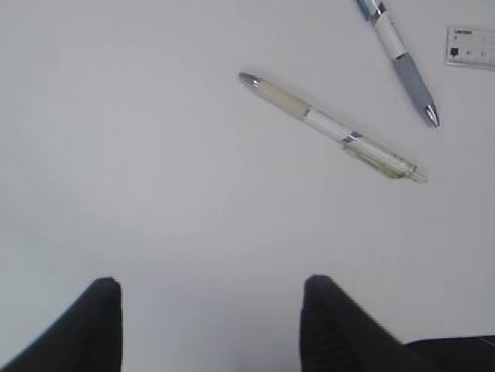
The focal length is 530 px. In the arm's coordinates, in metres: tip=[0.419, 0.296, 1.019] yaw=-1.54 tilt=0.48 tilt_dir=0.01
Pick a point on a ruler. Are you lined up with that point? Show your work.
Ruler: pixel (473, 47)
Where the gripper would land: (201, 259)
Offset right in the image ~ 0.194 m
Offset up in the image ~ 0.152 m
Image right, in the arm's axes = (cos(yaw), sin(yaw)) = (cos(-1.54), sin(-1.54)) = (0.031, -1.000)
Image up, in the arm's axes = (-sin(yaw), cos(yaw)) = (1.000, 0.031)
Move = offset right * image right + offset up * image up = 0.194 * (0.031, -1.000) + 0.152 * (1.000, 0.031) = (0.158, -0.189) m
Target = tip + move = (0.419, 0.296) + (0.158, -0.189) = (0.577, 0.107) m
Length of the move = sqrt(0.158**2 + (-0.189)**2) = 0.246 m
Lined up (within 0.02 m)? 0.246 >= 0.02, so no
